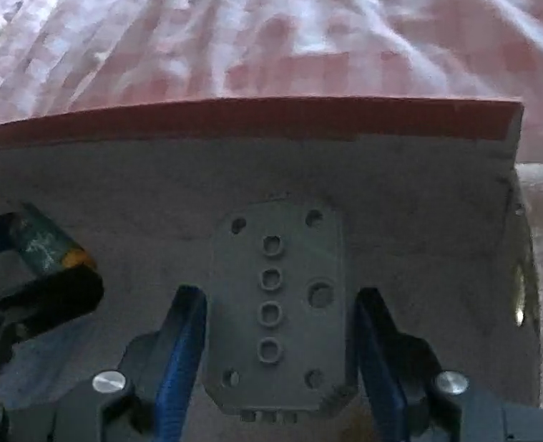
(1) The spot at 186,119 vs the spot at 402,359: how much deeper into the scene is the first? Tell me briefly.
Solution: Close to 3.9 cm.
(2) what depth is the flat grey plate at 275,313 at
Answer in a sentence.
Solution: I'd say 12.1 cm.
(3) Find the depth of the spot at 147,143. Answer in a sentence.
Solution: I'd say 14.3 cm.
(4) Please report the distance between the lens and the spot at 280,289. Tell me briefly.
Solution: Looks like 12.3 cm.
